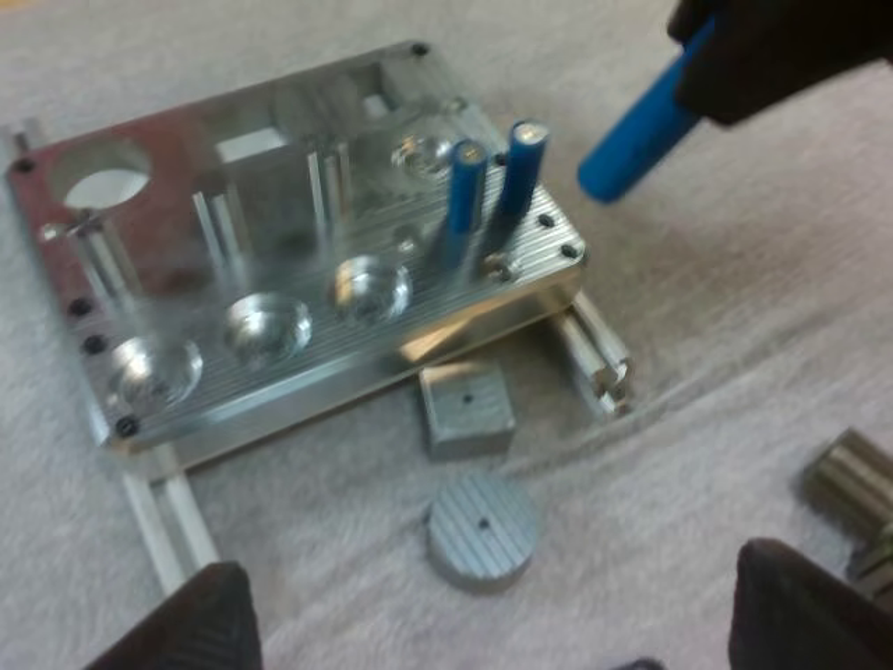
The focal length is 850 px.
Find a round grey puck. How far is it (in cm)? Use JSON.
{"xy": [482, 522], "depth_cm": 38.1}
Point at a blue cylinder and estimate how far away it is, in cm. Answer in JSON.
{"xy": [528, 138], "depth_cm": 40.2}
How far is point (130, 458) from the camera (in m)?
0.363
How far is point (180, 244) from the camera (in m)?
0.412
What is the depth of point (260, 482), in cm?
41.3
